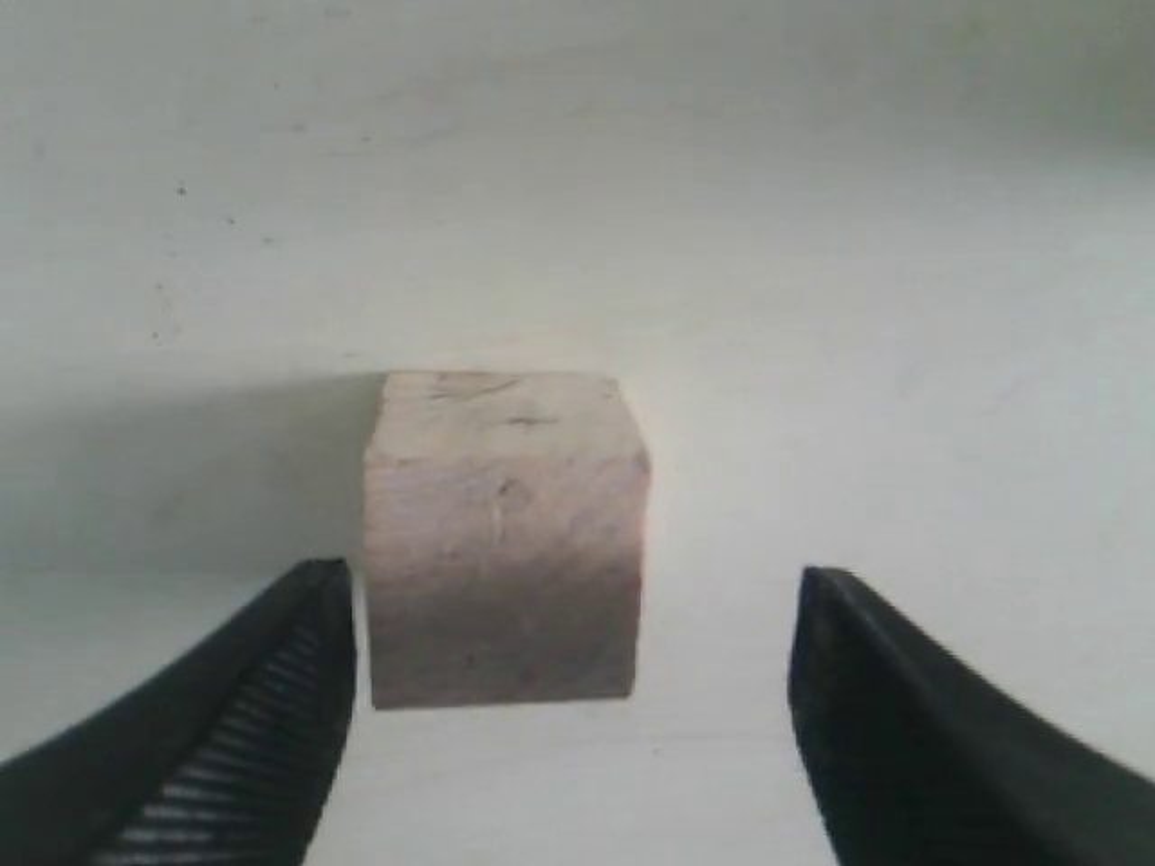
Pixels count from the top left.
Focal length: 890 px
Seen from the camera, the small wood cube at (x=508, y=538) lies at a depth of 11.9 cm.
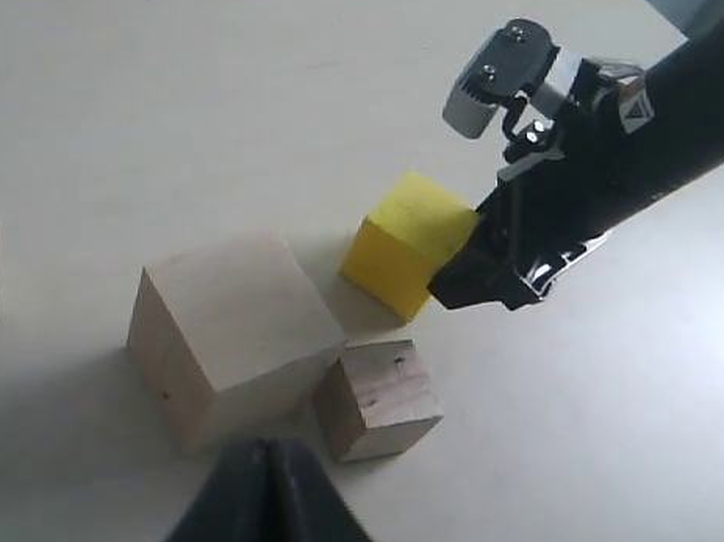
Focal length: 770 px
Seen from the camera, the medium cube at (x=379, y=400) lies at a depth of 41.3 cm.
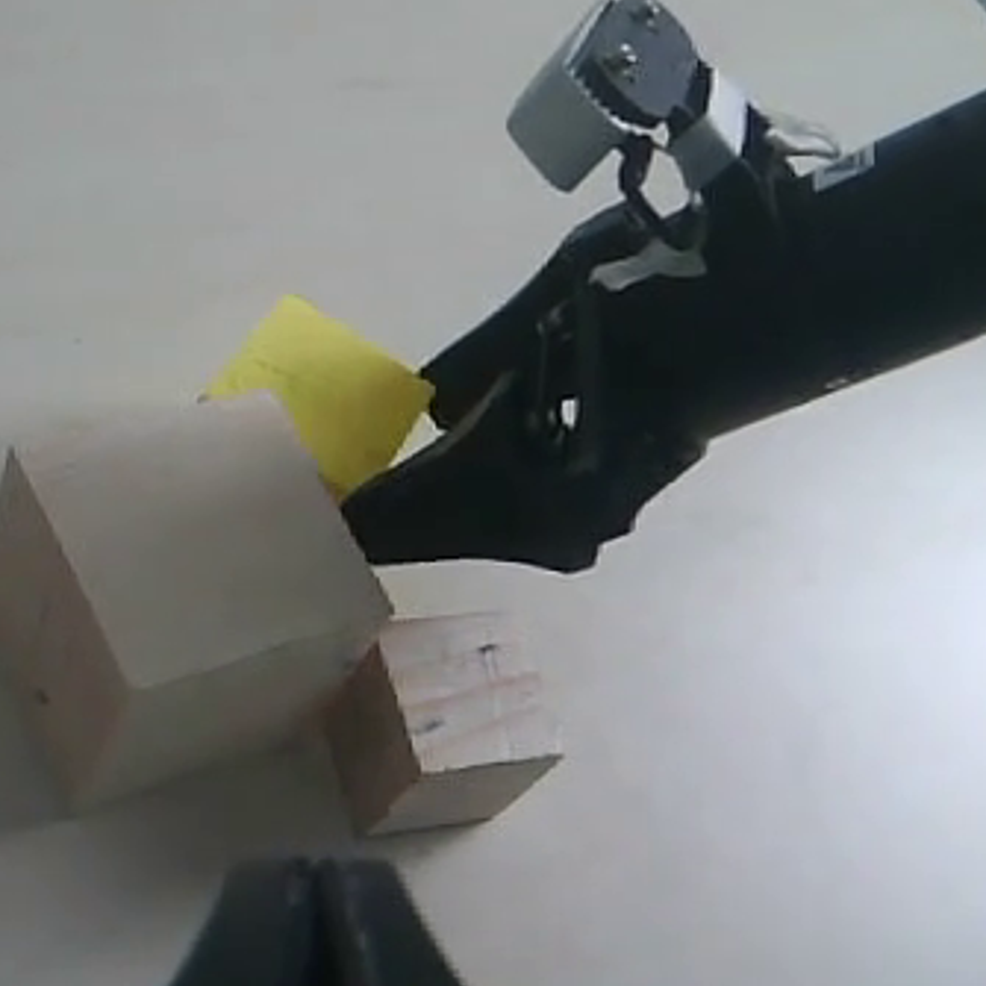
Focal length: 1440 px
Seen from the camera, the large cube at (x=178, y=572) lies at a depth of 37.2 cm.
